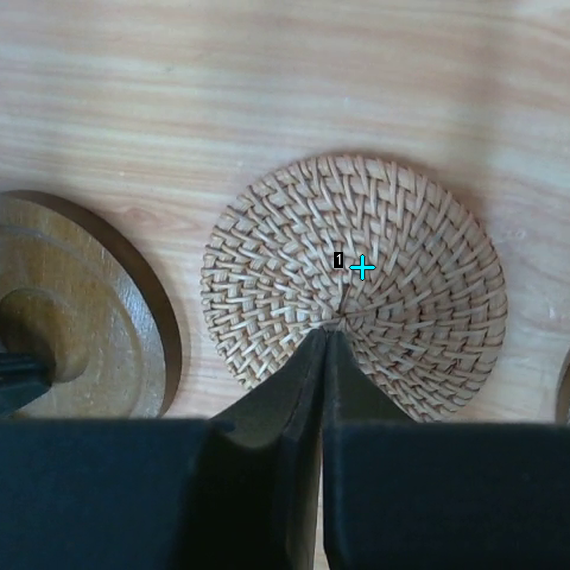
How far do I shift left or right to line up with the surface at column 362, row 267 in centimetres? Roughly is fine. 1 cm right
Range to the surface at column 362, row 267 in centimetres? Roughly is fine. 14 cm
